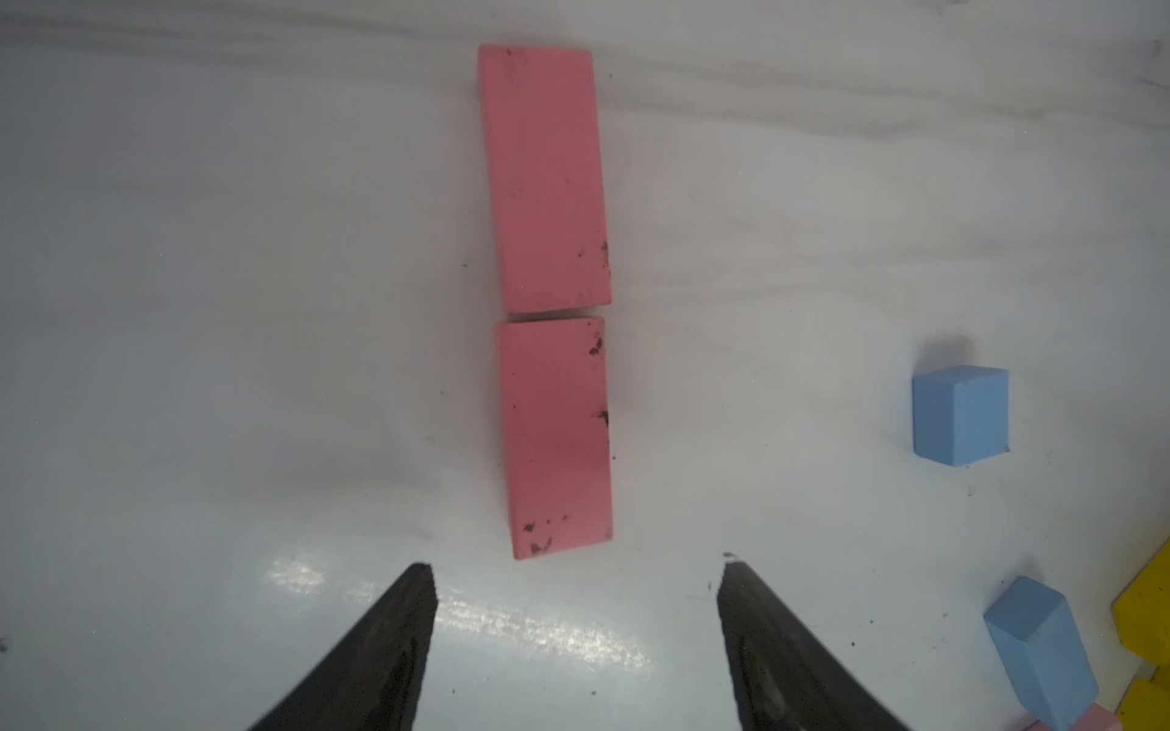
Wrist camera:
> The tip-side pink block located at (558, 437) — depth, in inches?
4
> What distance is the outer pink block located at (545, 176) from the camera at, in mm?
101
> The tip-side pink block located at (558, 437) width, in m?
0.03
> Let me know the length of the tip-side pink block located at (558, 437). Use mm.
59
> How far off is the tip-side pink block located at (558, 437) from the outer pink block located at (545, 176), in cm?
6
